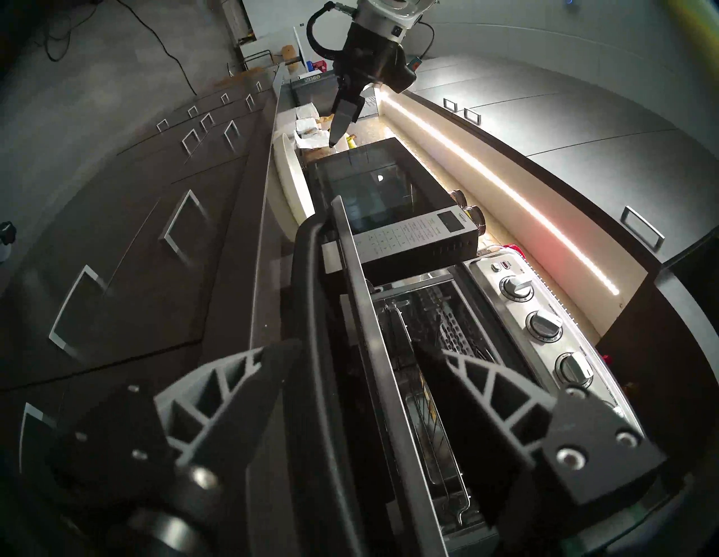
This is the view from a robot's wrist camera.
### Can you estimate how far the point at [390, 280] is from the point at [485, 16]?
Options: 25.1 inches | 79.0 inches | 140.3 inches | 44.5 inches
140.3 inches

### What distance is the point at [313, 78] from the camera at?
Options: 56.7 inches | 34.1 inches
56.7 inches

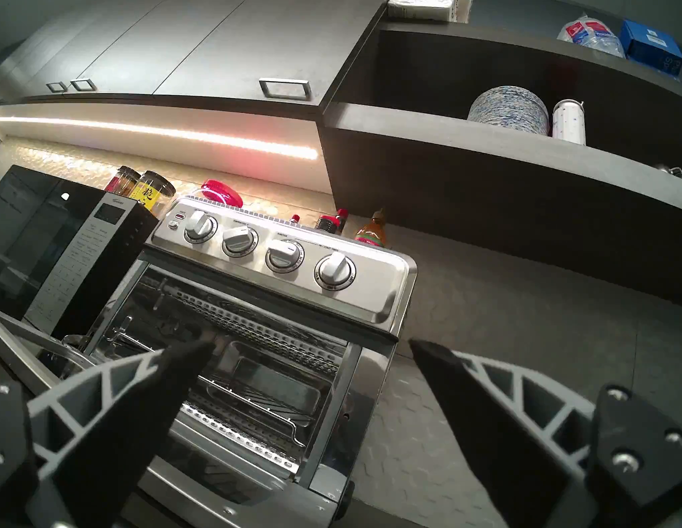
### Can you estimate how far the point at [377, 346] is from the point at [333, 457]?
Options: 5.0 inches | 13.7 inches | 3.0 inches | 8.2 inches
5.0 inches

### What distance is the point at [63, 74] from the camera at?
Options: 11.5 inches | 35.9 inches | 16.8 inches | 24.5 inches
35.9 inches

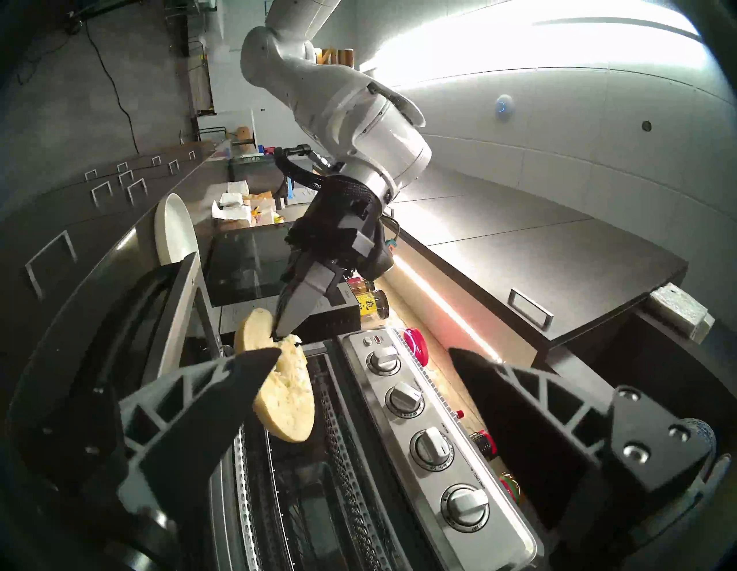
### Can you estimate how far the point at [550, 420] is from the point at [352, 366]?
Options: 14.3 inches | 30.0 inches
14.3 inches

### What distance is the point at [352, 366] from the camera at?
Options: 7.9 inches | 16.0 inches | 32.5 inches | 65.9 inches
16.0 inches

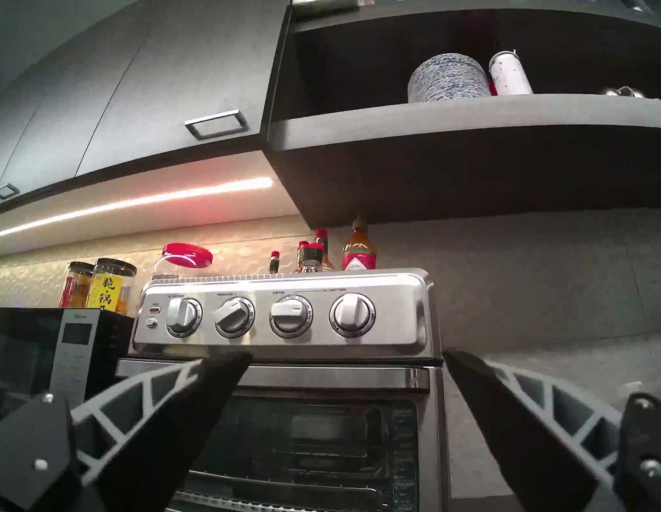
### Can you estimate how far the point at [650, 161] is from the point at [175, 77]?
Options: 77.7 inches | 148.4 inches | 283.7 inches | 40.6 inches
40.6 inches

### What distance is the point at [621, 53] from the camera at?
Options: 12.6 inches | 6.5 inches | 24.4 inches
24.4 inches

